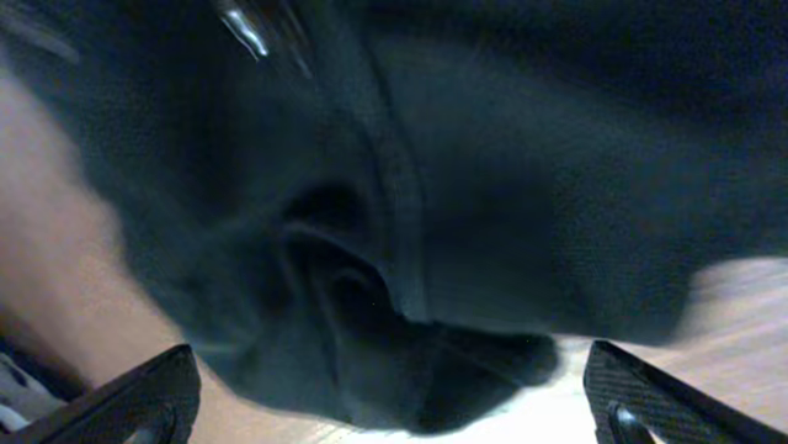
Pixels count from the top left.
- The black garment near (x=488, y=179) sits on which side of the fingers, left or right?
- Right.
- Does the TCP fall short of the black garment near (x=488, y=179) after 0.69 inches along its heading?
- yes
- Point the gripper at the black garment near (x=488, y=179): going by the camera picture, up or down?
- Go up.
